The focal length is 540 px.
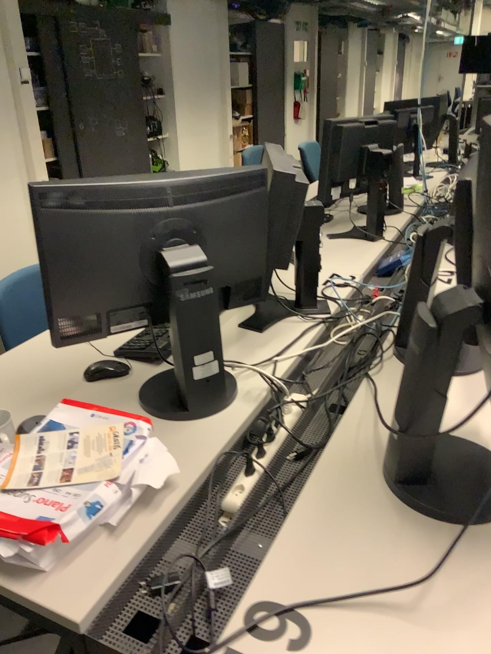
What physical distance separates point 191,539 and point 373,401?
0.54 metres

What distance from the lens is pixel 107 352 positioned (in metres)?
1.53

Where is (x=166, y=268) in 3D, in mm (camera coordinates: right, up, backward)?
(-167, 110, -1159)

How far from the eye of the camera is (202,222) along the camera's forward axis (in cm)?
124

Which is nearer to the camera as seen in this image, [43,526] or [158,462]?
[43,526]

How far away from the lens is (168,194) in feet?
3.88

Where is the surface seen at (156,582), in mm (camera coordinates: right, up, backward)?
(-151, -448, -924)

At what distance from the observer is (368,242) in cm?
249

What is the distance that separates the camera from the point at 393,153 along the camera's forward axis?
8.11ft

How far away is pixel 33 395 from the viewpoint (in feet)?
4.52

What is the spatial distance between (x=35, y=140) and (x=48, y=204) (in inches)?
135

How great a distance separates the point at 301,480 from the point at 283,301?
0.82 m

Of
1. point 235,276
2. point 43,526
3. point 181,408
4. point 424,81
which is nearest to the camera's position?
point 43,526

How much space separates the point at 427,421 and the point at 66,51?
4.57 meters

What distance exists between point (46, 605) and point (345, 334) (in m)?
1.17

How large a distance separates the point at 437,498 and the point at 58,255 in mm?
862

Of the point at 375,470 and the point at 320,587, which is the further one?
the point at 375,470

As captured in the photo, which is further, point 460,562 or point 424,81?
point 424,81

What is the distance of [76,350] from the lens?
1.55 meters

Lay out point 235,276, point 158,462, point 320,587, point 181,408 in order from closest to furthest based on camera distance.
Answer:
1. point 320,587
2. point 158,462
3. point 181,408
4. point 235,276

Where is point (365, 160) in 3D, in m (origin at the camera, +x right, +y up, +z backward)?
(0.53, 0.70, -2.39)

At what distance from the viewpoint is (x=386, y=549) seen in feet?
2.93

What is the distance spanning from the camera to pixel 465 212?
1.04 metres
